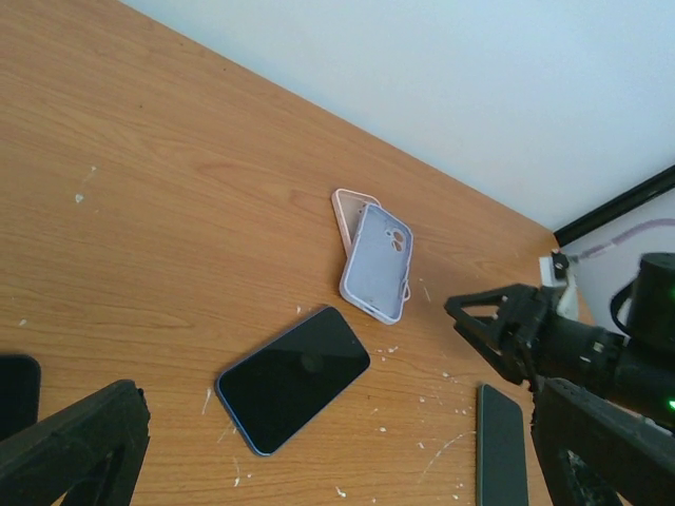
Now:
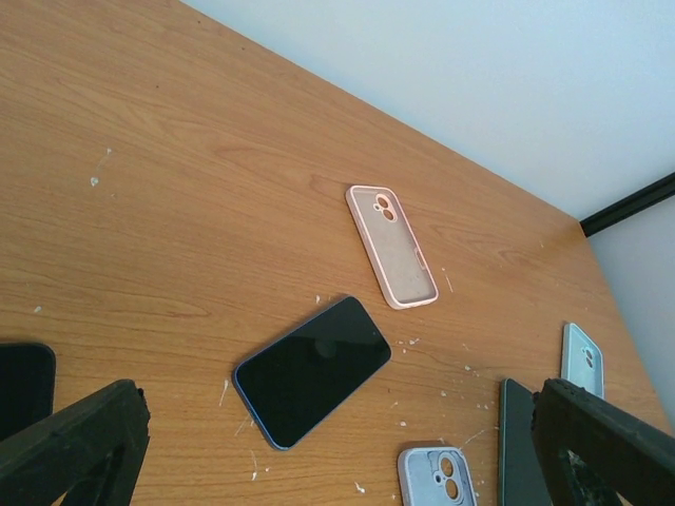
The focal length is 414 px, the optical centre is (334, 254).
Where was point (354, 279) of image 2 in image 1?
[334, 290]
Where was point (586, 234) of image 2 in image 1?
[560, 244]
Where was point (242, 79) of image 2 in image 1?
[223, 99]
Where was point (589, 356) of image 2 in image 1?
hidden
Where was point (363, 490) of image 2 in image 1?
[344, 495]
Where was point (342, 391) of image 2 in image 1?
[322, 398]
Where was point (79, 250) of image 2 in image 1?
[64, 264]
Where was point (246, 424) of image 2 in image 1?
[228, 431]
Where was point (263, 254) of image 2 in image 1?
[244, 267]
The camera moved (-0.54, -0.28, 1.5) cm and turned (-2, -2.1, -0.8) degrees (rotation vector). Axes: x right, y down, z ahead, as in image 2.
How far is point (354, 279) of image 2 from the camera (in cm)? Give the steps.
Same point in image 1: (334, 290)
Lens distortion: small
Corrected for the turn = (334, 290) rotated by (2, 2.1, 0.8) degrees = (349, 276)
Parallax in x = 349 − 354 = -5 px, too small to triangulate
Depth ≈ 42.0 cm
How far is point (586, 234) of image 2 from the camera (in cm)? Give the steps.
Same point in image 1: (560, 244)
Lens distortion: small
Corrected for the turn = (560, 244) rotated by (2, 2.1, 0.8) degrees = (581, 232)
Parallax in x = 581 − 586 = -5 px, too small to triangulate
Depth ≈ 90.8 cm
